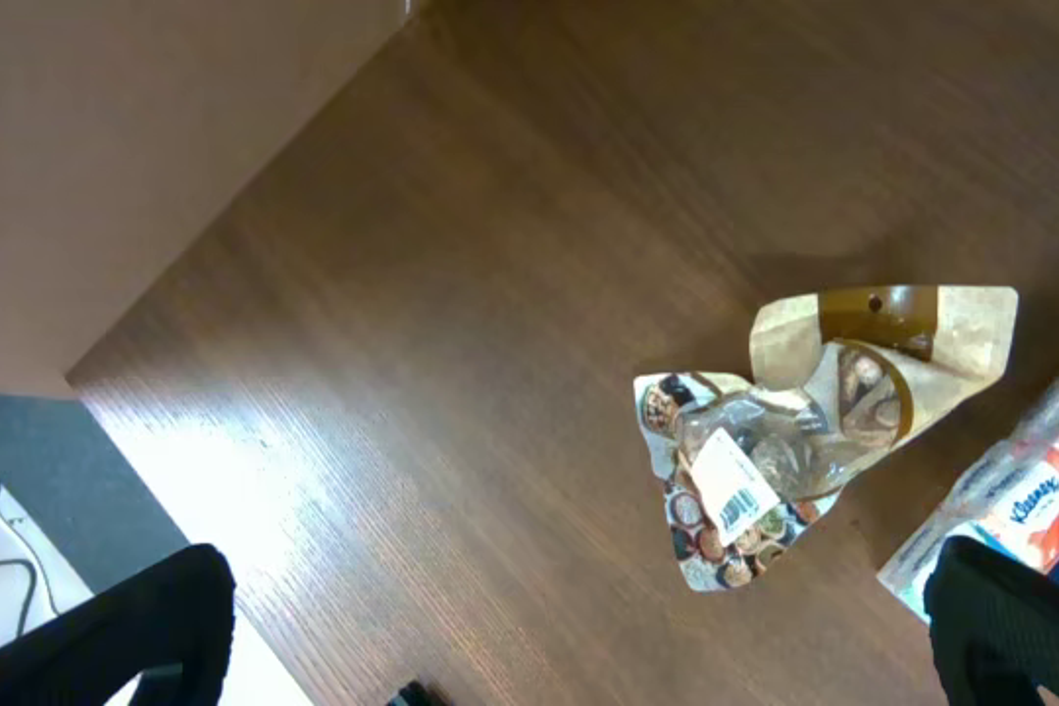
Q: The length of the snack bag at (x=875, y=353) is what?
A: approx. 0.205 meters
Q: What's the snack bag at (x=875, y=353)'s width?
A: approx. 0.106 meters
